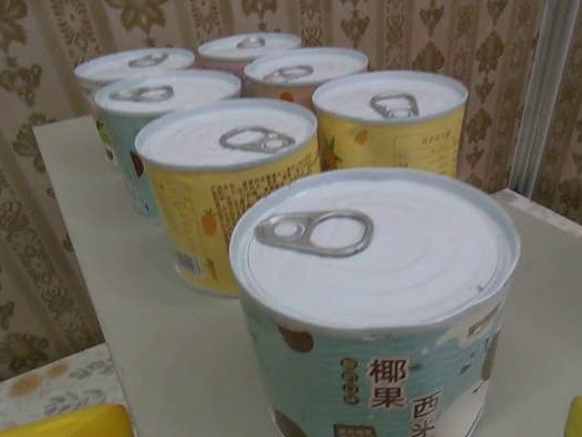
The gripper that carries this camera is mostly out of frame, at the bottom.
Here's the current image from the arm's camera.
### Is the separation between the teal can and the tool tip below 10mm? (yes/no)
no

